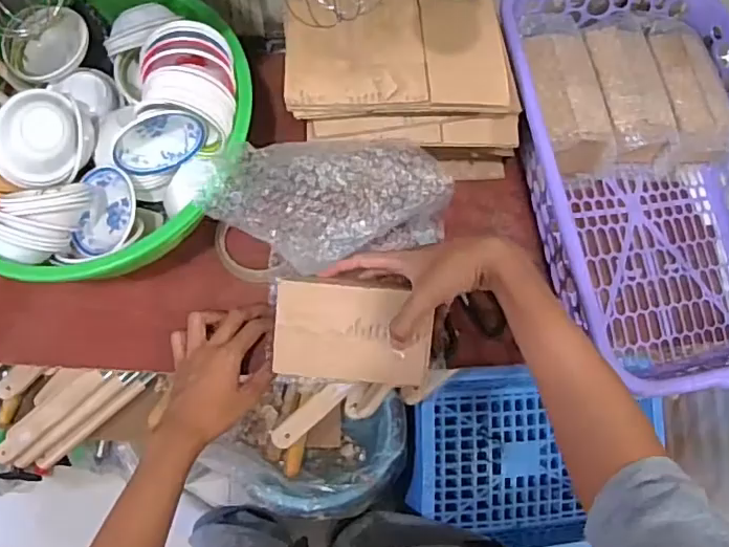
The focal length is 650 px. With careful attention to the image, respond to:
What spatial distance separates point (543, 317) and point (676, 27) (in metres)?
0.465

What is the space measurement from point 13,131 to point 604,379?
1.719 ft

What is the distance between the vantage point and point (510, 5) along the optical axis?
625 millimetres

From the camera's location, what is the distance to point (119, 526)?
1.472 feet

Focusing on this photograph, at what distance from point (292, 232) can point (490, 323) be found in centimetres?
23.9

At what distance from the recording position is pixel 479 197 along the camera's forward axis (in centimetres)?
71.2

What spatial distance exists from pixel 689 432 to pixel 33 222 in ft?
3.752

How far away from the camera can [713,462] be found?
979mm

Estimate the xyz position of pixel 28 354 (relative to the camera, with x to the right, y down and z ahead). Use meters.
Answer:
(-0.339, 0.091, 0.593)

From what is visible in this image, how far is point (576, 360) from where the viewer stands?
1.487 feet

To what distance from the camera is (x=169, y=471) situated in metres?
0.494

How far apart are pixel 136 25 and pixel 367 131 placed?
24.7cm

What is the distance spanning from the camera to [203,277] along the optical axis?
25.52 inches

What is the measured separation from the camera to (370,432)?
1.047m

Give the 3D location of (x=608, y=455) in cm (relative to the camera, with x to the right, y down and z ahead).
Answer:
(17.3, 13.1, 42.2)

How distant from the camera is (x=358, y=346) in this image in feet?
1.777

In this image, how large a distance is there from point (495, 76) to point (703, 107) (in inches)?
10.90

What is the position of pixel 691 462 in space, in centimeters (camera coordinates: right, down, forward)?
(62.8, 37.3, 108.2)
